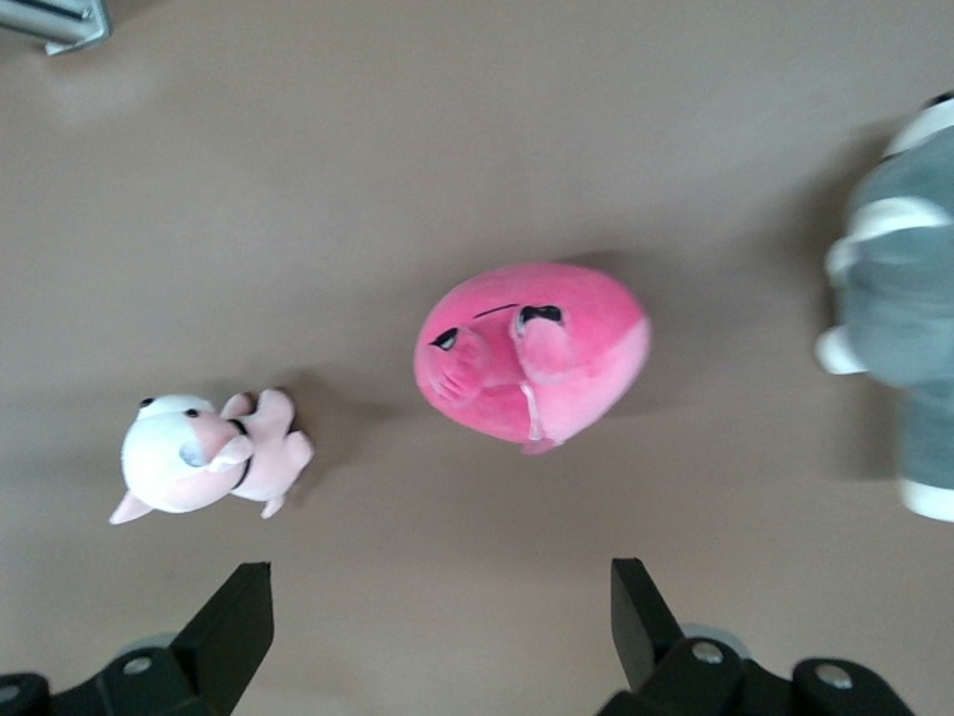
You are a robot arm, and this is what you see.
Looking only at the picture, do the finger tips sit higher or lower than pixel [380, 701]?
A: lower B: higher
B
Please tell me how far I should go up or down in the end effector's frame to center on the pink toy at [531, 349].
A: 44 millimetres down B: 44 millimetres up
B
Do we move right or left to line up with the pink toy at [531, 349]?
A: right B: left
A
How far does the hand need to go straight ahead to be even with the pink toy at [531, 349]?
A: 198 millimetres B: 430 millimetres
A
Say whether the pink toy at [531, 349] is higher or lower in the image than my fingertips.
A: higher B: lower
A
